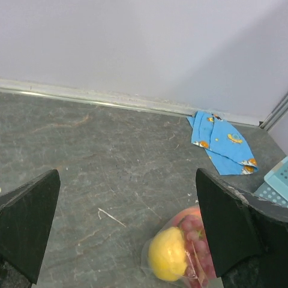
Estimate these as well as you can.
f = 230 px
### Is the camera more than 70 centimeters away from the bag at column 183, row 255?
[A] Yes [B] No
[B] No

### Is the camera more than 20 centimeters away from the spot at column 206, row 274?
[A] Yes [B] No
[A] Yes

### Is the camera more than 100 centimeters away from the spot at column 122, row 183?
[A] No [B] Yes
[A] No

### Is the camera more than 44 centimeters away from the spot at column 22, row 44?
[A] Yes [B] No
[A] Yes

### Is the camera more than 30 centimeters away from the spot at column 140, row 268?
[A] No [B] Yes
[B] Yes

